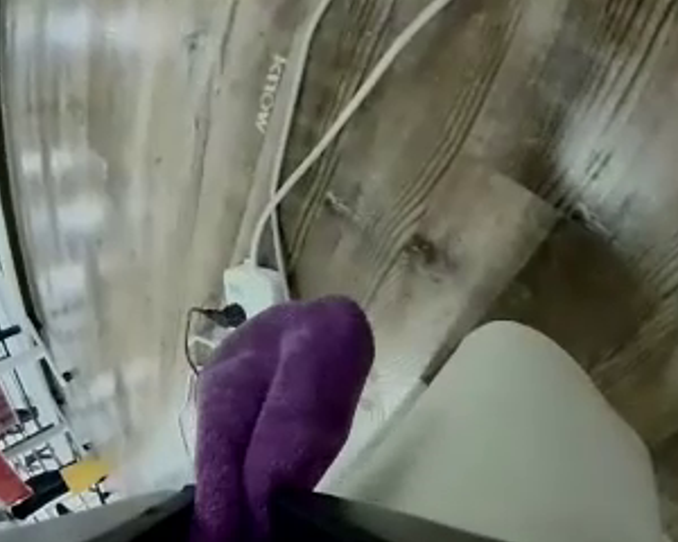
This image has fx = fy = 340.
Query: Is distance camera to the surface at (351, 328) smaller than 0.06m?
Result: no
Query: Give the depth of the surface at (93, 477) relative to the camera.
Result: 1.66m
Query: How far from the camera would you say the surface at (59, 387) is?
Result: 1.75m
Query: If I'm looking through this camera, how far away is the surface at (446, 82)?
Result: 0.28m
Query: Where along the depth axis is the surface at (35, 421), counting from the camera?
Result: 1.98m
